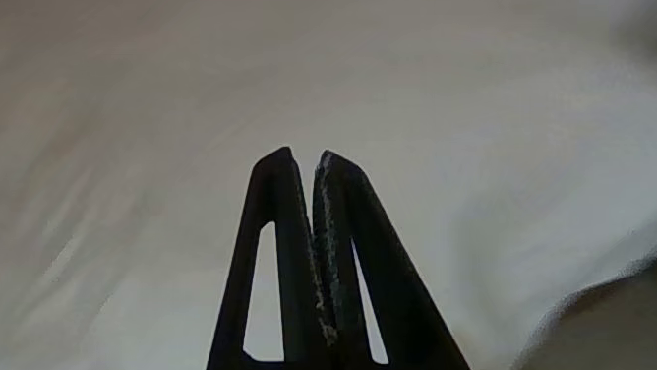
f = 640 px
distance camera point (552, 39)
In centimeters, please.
about 57.8 cm
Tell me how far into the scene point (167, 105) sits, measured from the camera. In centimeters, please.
about 67.1 cm
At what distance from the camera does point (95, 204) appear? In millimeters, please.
about 651 mm
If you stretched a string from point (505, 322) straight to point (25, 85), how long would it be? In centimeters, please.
about 73.6 cm
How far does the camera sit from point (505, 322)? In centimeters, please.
about 56.7 cm
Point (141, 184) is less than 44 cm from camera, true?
no
